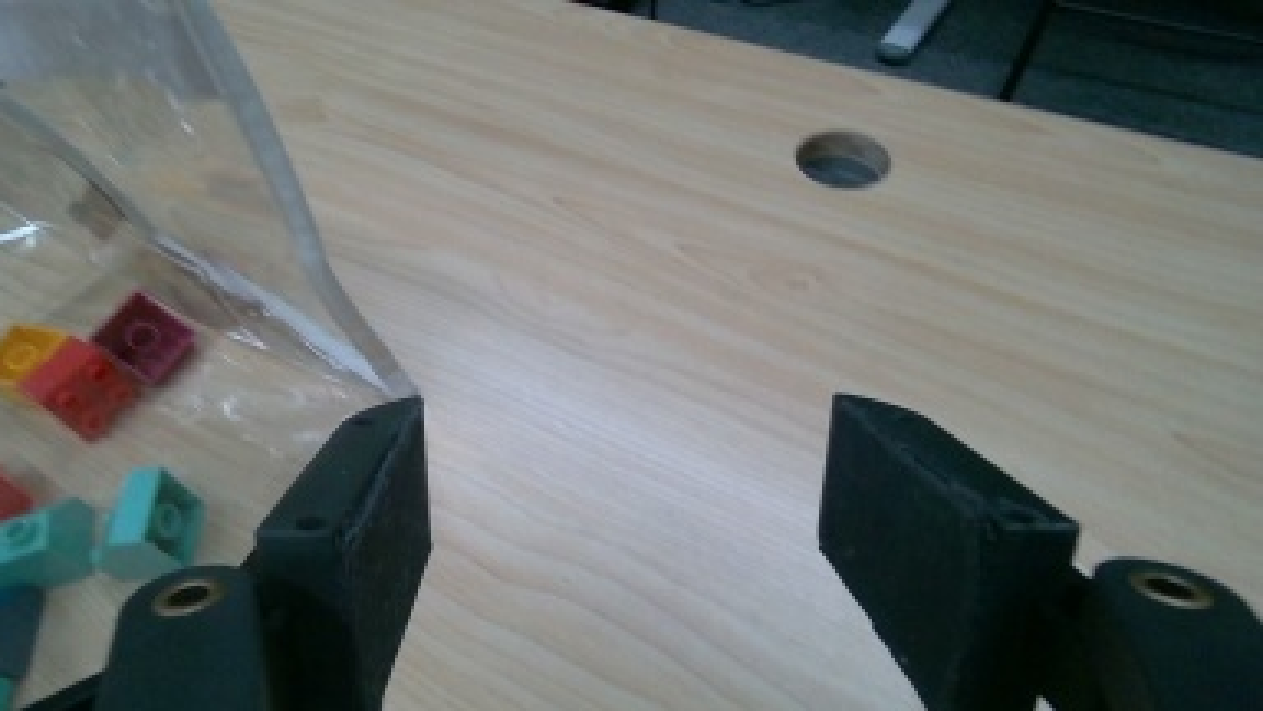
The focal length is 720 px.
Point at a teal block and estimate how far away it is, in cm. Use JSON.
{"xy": [31, 551], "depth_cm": 26.5}
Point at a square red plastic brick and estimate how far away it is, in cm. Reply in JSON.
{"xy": [146, 337], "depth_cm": 32.9}
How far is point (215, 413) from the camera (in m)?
0.323
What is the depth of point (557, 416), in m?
0.307
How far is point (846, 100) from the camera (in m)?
0.415
